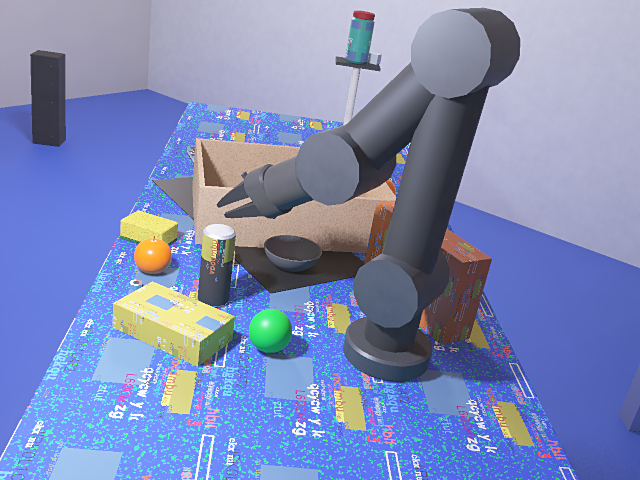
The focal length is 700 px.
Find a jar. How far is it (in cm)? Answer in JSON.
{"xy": [360, 37], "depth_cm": 179.4}
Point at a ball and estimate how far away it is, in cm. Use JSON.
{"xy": [270, 330], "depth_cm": 103.7}
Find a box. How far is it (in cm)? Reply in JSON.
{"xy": [173, 323], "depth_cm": 102.8}
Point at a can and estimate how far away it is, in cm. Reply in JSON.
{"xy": [216, 265], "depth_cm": 113.1}
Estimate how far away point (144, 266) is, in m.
1.211
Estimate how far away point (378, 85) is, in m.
4.565
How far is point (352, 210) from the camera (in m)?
1.399
